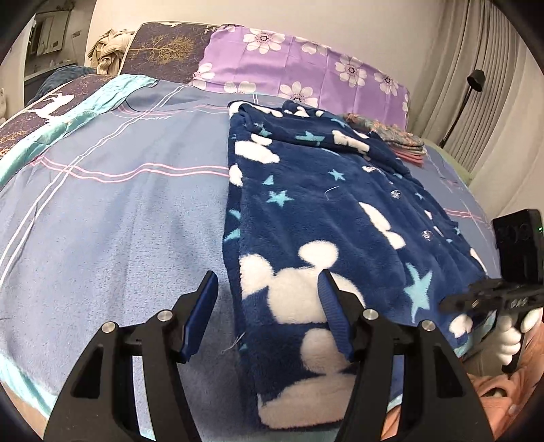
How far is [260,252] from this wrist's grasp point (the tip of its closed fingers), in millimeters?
18

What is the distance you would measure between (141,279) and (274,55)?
130.2cm

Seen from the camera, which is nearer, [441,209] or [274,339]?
[274,339]

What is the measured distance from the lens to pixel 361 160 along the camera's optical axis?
342mm

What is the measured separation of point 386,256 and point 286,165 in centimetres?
16.3

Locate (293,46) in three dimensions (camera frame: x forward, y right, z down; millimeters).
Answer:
(936, 148, -1061)

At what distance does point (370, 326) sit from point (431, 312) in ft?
0.388

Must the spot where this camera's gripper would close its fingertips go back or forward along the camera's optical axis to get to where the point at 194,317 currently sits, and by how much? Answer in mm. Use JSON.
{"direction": "back", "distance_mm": 55}

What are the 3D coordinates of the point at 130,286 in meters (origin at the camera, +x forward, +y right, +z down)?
(0.118, -0.098, 0.046)

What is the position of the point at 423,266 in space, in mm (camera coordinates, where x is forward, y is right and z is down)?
(157, 148, 44)

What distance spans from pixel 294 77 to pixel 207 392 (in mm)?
1323

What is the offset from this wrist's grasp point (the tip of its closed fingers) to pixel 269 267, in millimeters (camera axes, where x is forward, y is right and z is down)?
(3, 0, -5)

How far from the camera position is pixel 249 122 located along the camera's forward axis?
1.031 feet

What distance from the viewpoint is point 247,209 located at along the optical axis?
0.584 feet

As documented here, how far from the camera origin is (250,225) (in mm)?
163

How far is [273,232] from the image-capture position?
16.1 centimetres

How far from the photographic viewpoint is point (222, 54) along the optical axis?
0.889 metres

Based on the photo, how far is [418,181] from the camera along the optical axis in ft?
1.267

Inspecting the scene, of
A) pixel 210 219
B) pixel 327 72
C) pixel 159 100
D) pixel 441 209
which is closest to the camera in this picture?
pixel 210 219

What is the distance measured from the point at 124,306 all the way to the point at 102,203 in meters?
0.124

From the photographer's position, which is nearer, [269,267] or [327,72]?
[269,267]

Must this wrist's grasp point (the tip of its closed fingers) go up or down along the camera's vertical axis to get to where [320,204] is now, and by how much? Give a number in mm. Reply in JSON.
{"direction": "up", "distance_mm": 51}

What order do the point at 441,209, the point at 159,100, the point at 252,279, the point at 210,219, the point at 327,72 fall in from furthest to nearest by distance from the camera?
the point at 327,72, the point at 159,100, the point at 441,209, the point at 210,219, the point at 252,279

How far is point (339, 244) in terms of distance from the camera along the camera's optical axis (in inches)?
6.42

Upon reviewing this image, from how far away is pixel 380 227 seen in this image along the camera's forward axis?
195mm

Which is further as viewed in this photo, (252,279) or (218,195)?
(218,195)

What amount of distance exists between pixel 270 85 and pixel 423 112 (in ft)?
4.326
